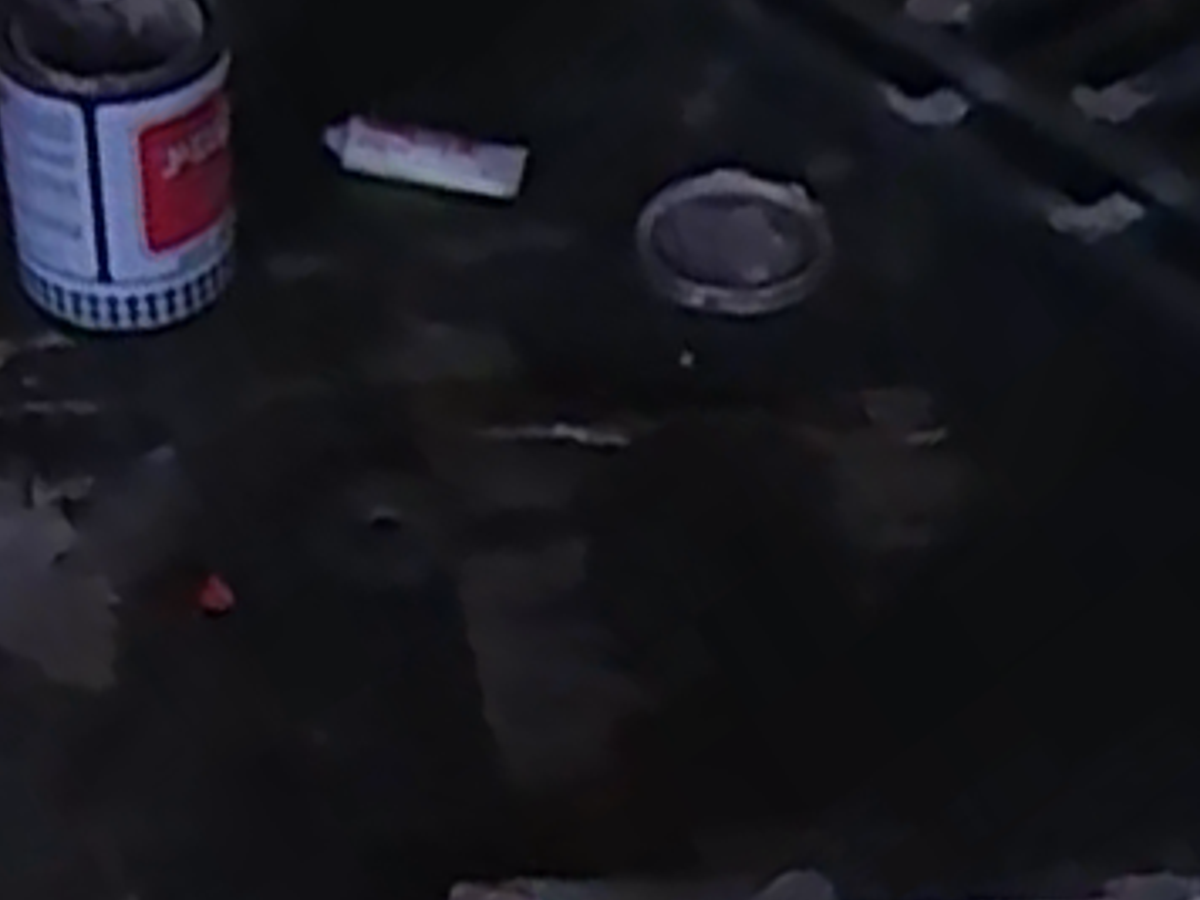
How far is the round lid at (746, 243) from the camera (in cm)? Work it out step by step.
Edges: (634, 241), (832, 241)
Actual size ≈ 9.5 cm
Apparent size = 832 - 634 = 198 px
Focal length ≈ 2150 px
Depth = focal length × actual size / apparent size = 2150 × 9.5 / 198 = 103.2 cm
